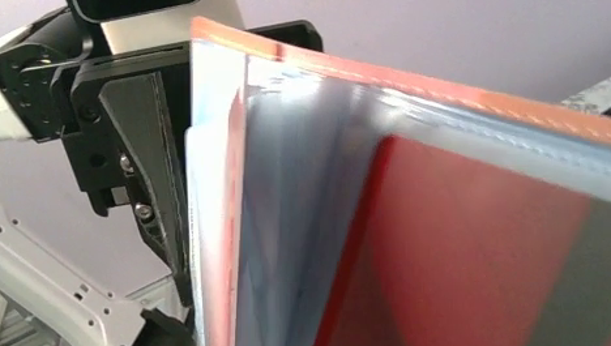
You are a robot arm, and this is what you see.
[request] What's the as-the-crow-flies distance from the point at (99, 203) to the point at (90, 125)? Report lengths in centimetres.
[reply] 4.1 cm
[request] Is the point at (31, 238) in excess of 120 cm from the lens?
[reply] no
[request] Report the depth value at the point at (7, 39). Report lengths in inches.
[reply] 12.3 in
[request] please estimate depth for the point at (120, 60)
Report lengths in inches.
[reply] 7.6 in
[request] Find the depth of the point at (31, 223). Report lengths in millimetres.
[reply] 766 mm
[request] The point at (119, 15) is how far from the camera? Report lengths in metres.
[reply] 0.181 m
